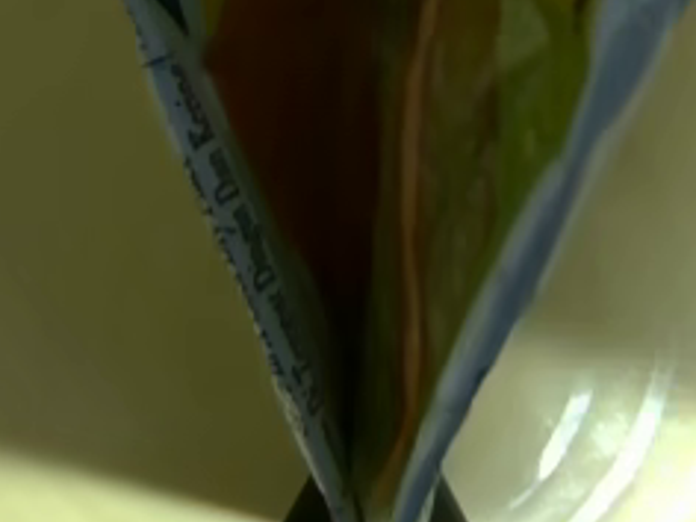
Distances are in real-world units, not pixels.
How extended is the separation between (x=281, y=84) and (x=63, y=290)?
0.03m

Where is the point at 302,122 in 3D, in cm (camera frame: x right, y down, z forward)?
(-0.4, -1.3, 8.7)

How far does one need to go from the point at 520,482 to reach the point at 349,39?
50mm

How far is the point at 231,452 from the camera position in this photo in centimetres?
10.3

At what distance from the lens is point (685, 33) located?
0.283 feet

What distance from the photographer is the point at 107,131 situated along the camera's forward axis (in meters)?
0.10

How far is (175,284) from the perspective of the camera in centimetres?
9.9

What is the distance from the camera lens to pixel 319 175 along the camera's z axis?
87 mm

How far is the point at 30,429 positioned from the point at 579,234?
6.1 cm

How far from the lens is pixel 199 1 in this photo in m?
0.09

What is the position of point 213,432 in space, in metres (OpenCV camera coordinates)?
(-0.014, 0.018, 0.103)

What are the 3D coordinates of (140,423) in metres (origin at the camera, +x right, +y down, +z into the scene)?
(-0.022, 0.017, 0.103)

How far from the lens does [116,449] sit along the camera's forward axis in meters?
0.10

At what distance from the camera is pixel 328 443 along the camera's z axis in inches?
3.32

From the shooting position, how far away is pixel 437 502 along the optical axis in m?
0.08
